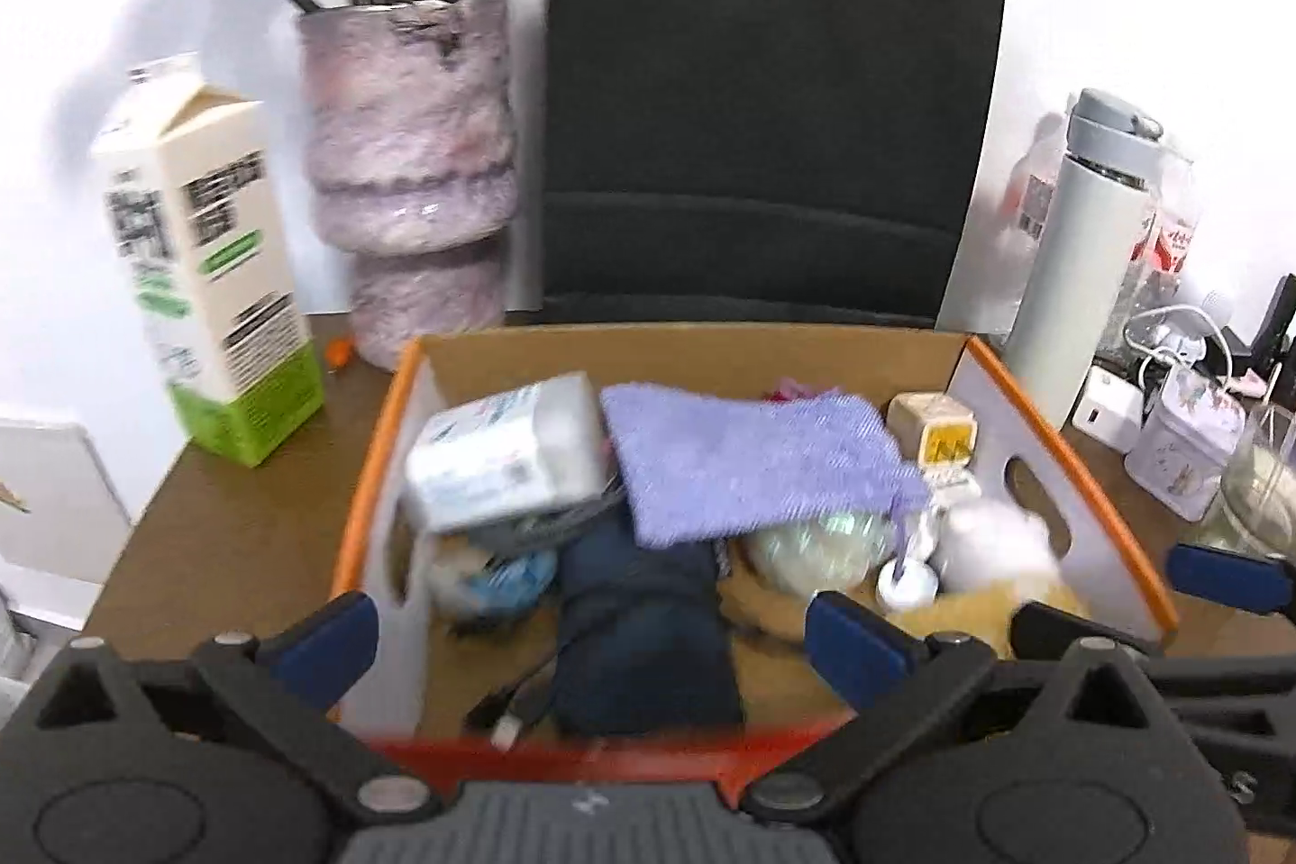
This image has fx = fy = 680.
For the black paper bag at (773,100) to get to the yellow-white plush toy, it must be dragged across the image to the right.
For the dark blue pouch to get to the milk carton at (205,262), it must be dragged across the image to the left.
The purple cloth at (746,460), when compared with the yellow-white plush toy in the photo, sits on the left.
